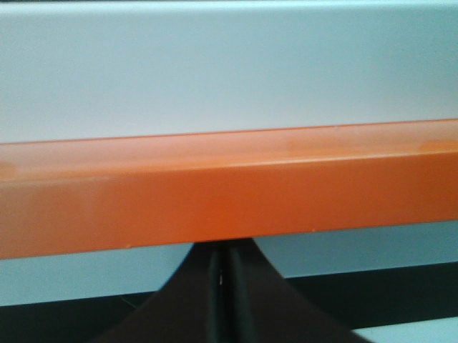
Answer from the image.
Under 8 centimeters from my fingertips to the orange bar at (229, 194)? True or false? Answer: True
